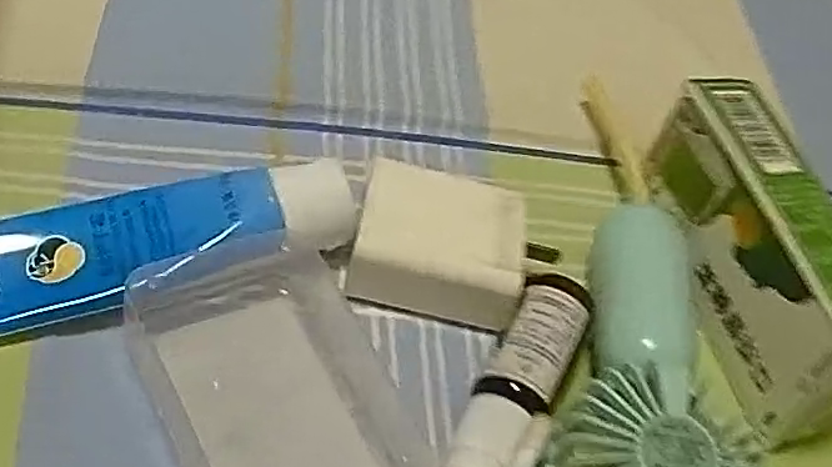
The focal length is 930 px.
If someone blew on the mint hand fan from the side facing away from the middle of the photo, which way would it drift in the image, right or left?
Left.
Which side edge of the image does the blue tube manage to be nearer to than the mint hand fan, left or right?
Left.
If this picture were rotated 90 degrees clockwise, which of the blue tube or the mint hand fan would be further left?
The mint hand fan.
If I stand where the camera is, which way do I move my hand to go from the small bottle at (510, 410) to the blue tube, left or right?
Left.
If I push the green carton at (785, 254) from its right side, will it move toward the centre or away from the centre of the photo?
Toward the centre.
